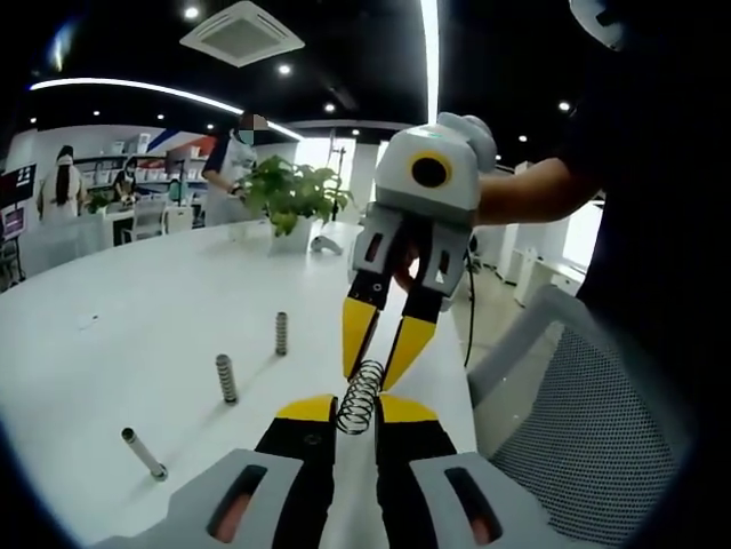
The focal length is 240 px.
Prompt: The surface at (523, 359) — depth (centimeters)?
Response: 24.2

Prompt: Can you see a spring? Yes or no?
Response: yes

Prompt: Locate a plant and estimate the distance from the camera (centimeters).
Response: (291, 195), 71.9 centimetres

